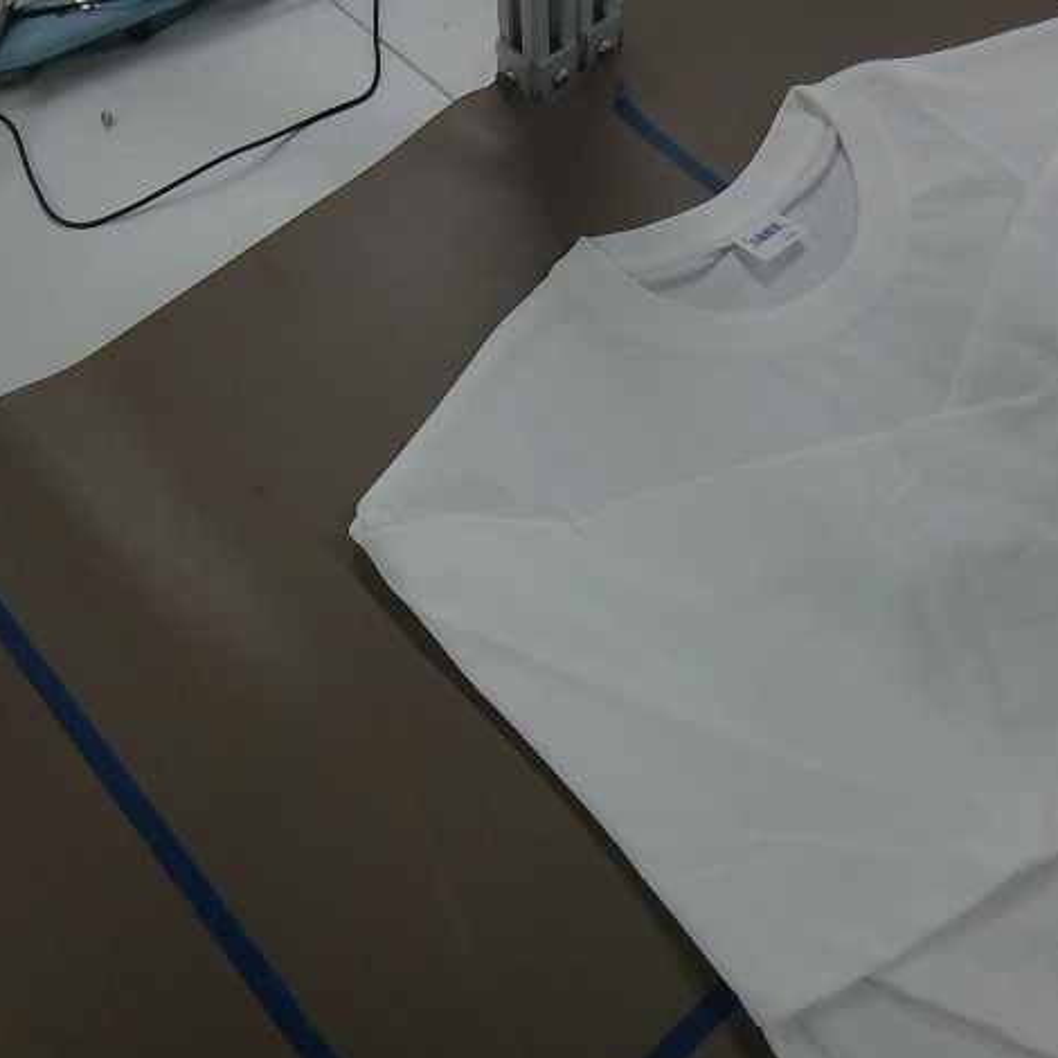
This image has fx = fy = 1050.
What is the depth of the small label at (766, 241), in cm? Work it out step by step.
Real size ≈ 2.9 cm
Edge pixels: (749, 252), (796, 224)
Apparent size = √((796 − 749)² + (252 − 224)²) = 55 px
Distance = focal length × real size ÷ apparent size = 1050 × 2.9 ÷ 55 = 55.4 cm
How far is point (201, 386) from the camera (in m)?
0.495
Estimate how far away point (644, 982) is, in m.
0.380
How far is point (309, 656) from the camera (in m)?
0.437
